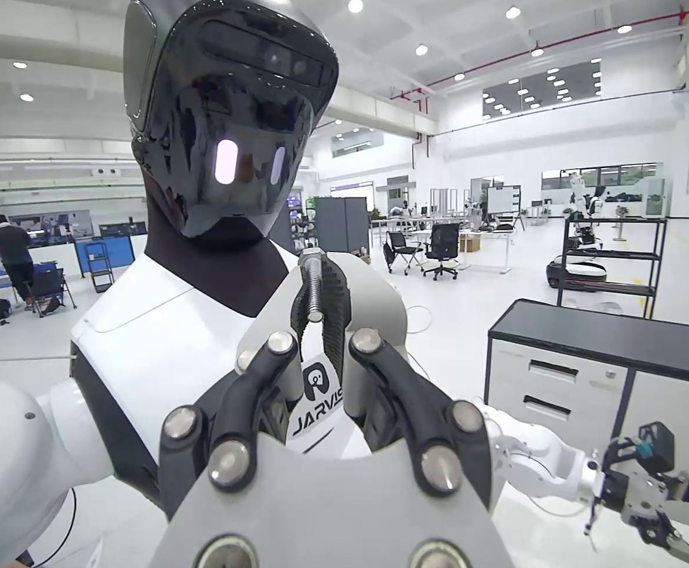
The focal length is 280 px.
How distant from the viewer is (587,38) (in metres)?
3.716

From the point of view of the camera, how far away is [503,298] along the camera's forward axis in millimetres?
3541

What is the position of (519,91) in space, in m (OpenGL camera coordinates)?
(3.230, 3.562, -4.926)

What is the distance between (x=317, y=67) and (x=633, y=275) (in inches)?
168.86

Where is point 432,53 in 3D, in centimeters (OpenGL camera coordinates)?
(139.5, 370.2, -428.1)

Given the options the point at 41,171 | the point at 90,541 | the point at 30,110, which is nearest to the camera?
the point at 90,541

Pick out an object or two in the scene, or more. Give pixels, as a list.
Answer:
- threaded metal bolt [312,290]

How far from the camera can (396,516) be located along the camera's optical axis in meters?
0.052

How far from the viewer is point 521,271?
435.4cm

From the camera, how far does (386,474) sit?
58mm

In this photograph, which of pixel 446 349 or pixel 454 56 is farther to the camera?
pixel 454 56

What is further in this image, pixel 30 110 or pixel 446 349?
pixel 30 110

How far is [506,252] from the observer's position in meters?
4.550

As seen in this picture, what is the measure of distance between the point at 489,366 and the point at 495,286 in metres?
3.488

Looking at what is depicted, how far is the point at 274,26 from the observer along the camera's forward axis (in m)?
0.181

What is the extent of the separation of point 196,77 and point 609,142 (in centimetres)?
630.8

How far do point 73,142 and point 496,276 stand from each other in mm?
7304

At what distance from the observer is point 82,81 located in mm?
3407
